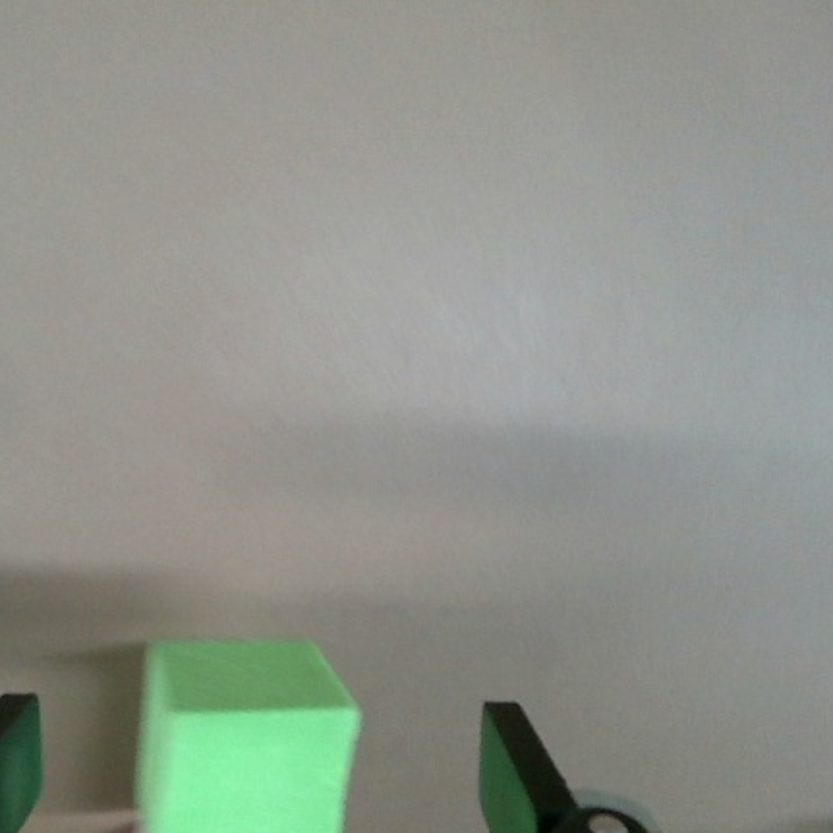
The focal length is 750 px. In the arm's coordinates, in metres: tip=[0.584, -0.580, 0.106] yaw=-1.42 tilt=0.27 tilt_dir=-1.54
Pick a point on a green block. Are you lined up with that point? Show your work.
Green block: pixel (250, 723)
Where the gripper would land: (199, 594)
Error right in the image ≈ 0.005 m
Error up in the image ≈ -0.016 m
Image right, in the arm's axes = (cos(yaw), sin(yaw)) = (cos(-1.42), sin(-1.42)) = (0.150, -0.989)
Image up, in the arm's axes = (-sin(yaw), cos(yaw)) = (0.989, 0.150)
Move = error right × image right + error up × image up = 0.005 × (0.150, -0.989) + (-0.016) × (0.989, 0.150) = (-0.015, -0.007) m
New position = tip + move = (0.584, -0.580) + (-0.015, -0.007) = (0.569, -0.587) m
Length of the move = √((-0.015)² + (-0.007)²) = 0.017 m
Lined up (within 0.02 m)? 0.017 < 0.02, so yes
